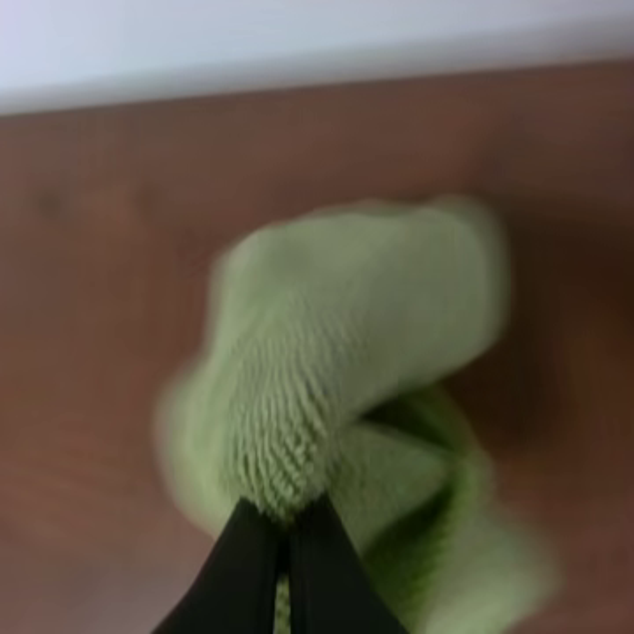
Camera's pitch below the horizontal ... 66°
